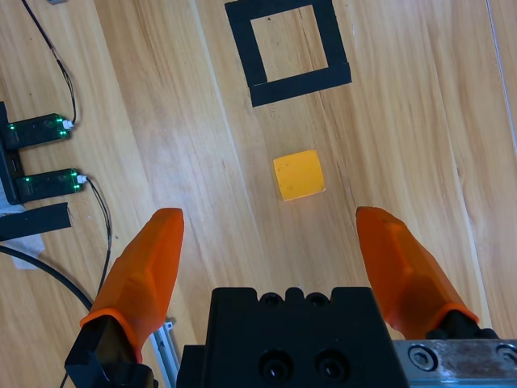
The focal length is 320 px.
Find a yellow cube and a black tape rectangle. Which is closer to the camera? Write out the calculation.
Yellow cube: at (300, 179), depth ≈ 27.9 cm
Black tape rectangle: at (47, 218), depth ≈ 30.7 cm
Compare the depths: 27.9 < 30.7
Answer: yellow cube
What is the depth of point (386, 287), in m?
0.121
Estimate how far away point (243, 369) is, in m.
0.065
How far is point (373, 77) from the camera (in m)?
0.314
